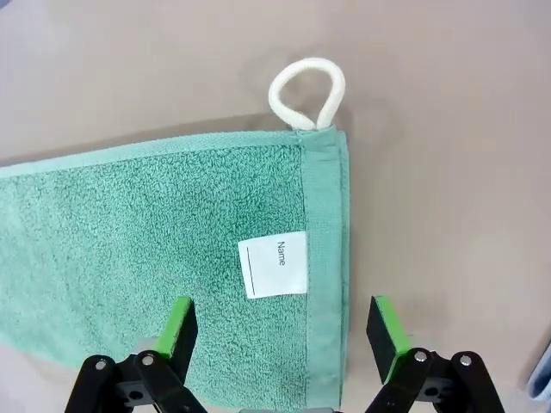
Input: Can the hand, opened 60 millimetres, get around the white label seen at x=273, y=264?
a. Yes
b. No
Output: a. Yes
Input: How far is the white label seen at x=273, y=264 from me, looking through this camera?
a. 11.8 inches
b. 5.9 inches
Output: b. 5.9 inches
